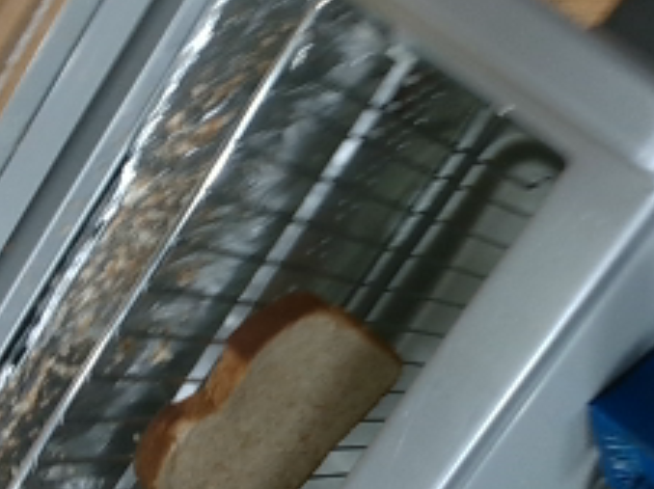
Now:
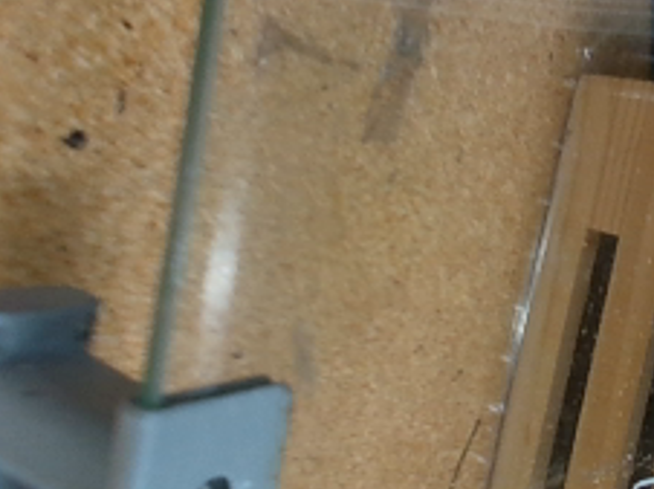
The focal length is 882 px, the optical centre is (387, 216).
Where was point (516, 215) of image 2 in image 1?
out of view
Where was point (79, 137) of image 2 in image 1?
out of view
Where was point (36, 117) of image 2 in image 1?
out of view
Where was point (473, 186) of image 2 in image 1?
out of view
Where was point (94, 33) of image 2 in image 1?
out of view
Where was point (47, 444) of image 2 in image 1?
out of view
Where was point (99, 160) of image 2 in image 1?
out of view
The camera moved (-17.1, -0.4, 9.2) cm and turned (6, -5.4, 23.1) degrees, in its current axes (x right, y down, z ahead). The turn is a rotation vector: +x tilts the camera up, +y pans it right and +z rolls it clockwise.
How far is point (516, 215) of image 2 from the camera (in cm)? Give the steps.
Same point in image 1: out of view, so can't triangulate
Depth by eye ≈ 25.2 cm
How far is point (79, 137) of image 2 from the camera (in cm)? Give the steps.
Same point in image 1: out of view, so can't triangulate
Depth by eye ≈ 15.3 cm
